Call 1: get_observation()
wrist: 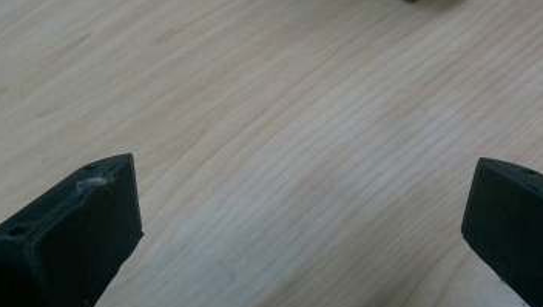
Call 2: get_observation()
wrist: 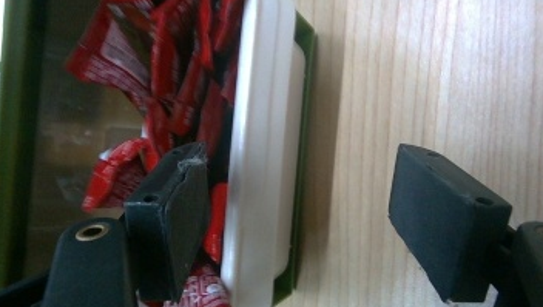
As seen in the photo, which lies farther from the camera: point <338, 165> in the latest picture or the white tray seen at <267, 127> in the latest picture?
point <338, 165> in the latest picture
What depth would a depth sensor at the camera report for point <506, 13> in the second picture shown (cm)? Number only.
10.7
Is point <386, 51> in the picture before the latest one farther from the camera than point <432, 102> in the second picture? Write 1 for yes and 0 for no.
1
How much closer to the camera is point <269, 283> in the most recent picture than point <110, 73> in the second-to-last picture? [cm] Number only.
10.2
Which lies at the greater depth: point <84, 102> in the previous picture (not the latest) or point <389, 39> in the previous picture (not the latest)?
point <84, 102> in the previous picture (not the latest)
